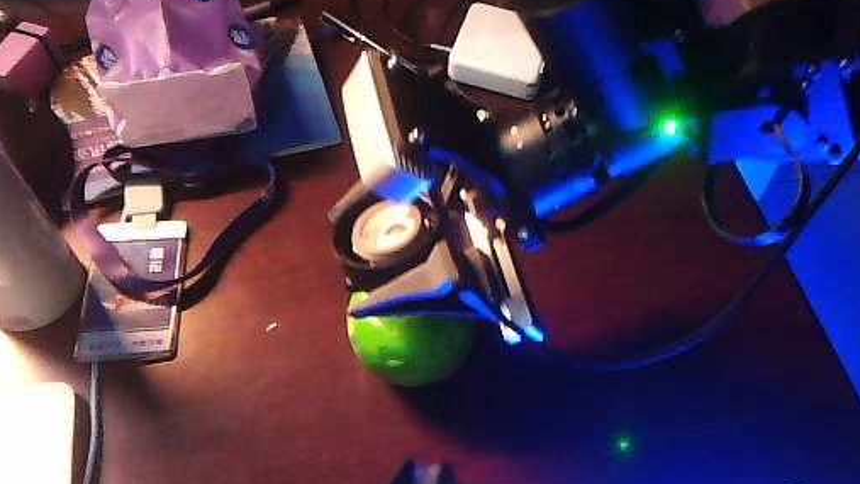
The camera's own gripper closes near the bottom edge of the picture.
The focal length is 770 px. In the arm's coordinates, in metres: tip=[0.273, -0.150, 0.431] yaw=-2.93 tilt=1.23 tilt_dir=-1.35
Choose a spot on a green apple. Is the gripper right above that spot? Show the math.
Green apple: at (413, 335)
Going straight down, the gripper lands: below the picture
Gap right in the picture ~ -0.045 m
Gap up in the picture ~ 0.193 m
Picture right, in the arm's axes = (cos(yaw), sin(yaw)) = (cos(-2.93), sin(-2.93)) = (-0.978, -0.210)
Picture up, in the arm's axes = (-sin(yaw), cos(yaw)) = (0.210, -0.978)
Move = gap right * picture right + gap up * picture up = -0.045 * (-0.978, -0.210) + 0.193 * (0.210, -0.978) = (0.085, -0.179) m
Goal = tip + move = (0.273, -0.150) + (0.085, -0.179) = (0.358, -0.329) m
Length of the move = sqrt(0.085**2 + (-0.179)**2) = 0.198 m
Lined up (within 0.02 m)? 0.198 >= 0.02, so no
